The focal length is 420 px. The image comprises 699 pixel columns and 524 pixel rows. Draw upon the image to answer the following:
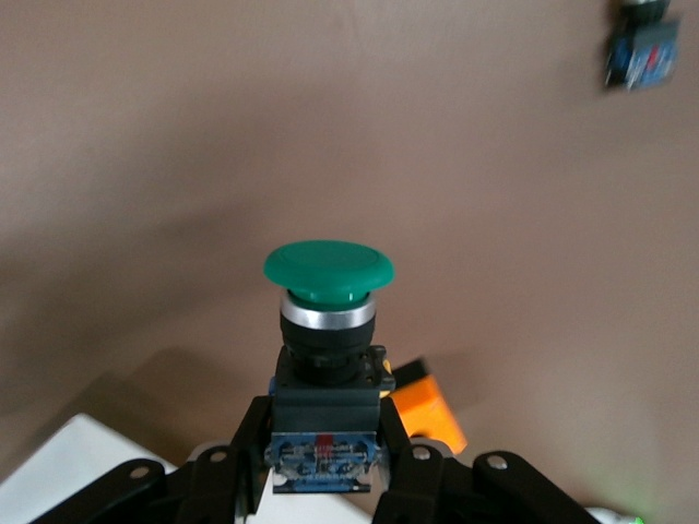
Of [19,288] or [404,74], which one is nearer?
[404,74]

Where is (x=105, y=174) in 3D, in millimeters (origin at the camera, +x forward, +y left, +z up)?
(329, 194, 70)

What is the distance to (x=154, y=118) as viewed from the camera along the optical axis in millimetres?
315

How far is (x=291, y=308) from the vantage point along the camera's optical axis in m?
0.122

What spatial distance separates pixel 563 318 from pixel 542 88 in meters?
0.230

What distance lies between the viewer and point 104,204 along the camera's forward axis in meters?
0.340

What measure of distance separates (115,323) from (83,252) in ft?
0.238

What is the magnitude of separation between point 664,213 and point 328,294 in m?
0.410

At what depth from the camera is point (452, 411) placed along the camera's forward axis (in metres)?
0.476

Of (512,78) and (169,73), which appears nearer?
(169,73)

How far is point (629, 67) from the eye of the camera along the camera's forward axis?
306mm

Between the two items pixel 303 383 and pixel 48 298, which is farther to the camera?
pixel 48 298

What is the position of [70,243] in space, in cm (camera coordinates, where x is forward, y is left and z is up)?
(35.1, 23.6, 1.7)

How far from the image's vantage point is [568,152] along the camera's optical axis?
1.171ft

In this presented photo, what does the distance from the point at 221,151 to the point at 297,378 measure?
0.251 metres

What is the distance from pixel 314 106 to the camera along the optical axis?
1.058 ft

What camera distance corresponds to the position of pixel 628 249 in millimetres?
405
